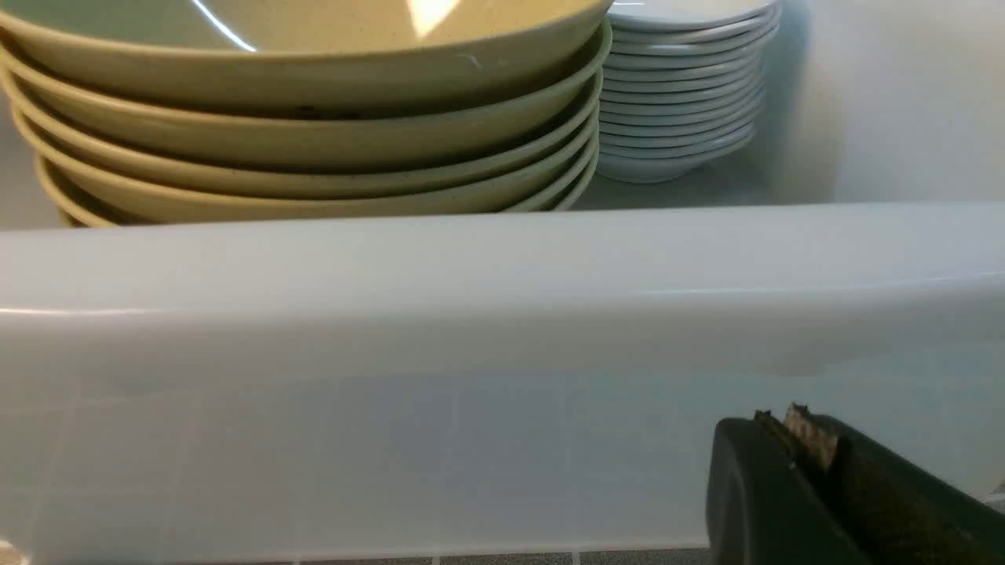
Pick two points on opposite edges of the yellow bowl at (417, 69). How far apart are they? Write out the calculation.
Physical size ≈ 14.9 cm
Edges: (32, 58), (568, 58)
Size in pixels = 568 - 32 = 536 px
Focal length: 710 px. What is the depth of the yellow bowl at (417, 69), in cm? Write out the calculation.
Distance = focal length × physical size / size in pixels = 710 × 14.9 / 536 = 19.7 cm
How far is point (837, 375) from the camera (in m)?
0.133
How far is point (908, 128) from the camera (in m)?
0.293
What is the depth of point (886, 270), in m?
0.123
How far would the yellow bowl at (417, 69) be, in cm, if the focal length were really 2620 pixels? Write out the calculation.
Distance = focal length × physical size / size in pixels = 2620 × 14.9 / 536 = 72.8 cm
